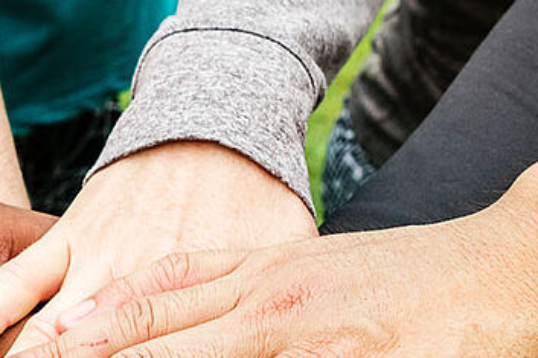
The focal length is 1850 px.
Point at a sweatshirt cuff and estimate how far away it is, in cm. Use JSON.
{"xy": [223, 101], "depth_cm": 87.2}
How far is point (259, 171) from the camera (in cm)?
87.7
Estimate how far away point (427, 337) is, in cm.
77.2
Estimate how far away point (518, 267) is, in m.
0.778
